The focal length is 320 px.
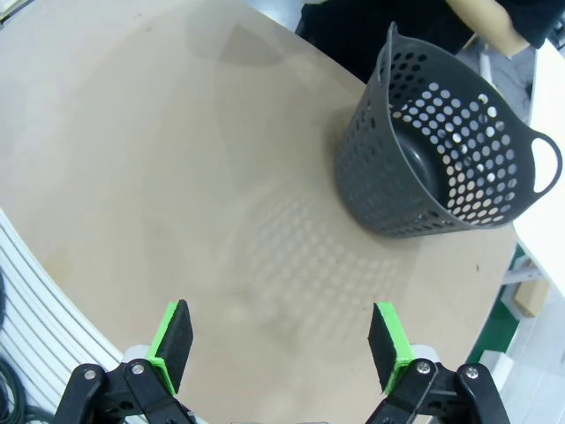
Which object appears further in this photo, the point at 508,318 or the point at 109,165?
the point at 508,318

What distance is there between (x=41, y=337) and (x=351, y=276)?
18.18 inches

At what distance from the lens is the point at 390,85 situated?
0.415m

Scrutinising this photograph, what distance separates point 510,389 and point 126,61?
181.6 cm

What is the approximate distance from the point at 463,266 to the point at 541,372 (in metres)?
1.128

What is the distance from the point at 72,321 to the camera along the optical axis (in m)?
0.357

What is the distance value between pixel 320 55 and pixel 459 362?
1.986ft

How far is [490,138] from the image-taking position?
1.246 feet

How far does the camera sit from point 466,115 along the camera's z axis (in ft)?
1.306

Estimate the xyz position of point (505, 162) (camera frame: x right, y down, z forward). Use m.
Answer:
(0.310, -0.079, 0.367)

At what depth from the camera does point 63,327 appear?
1.154ft

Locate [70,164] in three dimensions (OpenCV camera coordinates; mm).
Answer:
(-321, -83, 406)

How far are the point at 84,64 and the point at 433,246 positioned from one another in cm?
68.6

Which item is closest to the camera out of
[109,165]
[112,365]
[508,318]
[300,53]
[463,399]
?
[463,399]

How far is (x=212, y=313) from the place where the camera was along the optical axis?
0.402m

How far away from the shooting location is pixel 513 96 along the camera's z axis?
199.9 cm

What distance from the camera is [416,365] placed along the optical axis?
0.086m

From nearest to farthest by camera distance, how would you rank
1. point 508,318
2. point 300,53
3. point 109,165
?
point 109,165 < point 300,53 < point 508,318

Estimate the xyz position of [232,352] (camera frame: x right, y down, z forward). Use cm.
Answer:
(-6.7, 17.4, 39.5)

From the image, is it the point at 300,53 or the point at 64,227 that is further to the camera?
the point at 300,53

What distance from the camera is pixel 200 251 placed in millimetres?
418

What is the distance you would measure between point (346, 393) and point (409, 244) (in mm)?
249
